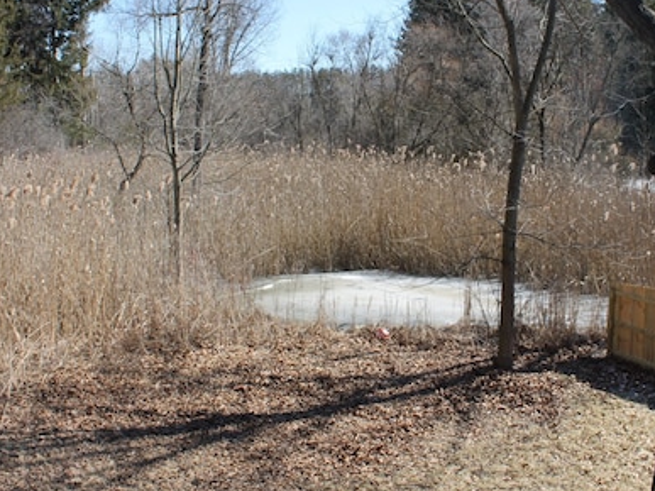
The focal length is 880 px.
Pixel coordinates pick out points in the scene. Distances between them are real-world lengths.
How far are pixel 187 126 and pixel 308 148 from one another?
17.9 ft

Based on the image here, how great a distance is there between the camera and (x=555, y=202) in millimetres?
9645

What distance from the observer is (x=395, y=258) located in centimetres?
1059

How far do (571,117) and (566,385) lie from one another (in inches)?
391

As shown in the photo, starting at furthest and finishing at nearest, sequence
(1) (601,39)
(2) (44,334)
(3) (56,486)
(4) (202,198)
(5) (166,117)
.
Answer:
(1) (601,39) > (4) (202,198) > (5) (166,117) > (2) (44,334) > (3) (56,486)

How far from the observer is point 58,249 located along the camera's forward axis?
6606mm

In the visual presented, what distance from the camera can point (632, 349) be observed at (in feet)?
20.5

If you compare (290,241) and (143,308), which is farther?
(290,241)

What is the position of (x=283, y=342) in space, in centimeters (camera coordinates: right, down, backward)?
(-33, 74, -684)

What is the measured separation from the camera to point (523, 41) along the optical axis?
11.0m

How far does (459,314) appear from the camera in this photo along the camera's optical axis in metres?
7.99

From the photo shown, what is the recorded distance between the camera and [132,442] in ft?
15.8

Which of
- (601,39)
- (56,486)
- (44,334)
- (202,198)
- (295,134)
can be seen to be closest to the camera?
(56,486)

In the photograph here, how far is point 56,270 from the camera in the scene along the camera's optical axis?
6.51 m

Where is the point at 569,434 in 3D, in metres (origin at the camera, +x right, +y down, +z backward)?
(1.35, 1.05, -4.89)

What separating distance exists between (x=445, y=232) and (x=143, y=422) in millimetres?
5722

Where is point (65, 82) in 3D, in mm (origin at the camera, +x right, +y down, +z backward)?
(-8899, -5574, -30383)

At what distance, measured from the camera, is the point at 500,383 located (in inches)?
226

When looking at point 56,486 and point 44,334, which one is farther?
point 44,334

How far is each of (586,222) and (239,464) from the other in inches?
228

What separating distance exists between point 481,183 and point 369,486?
263 inches

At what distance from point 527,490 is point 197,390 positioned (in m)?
2.38

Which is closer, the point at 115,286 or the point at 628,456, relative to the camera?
the point at 628,456
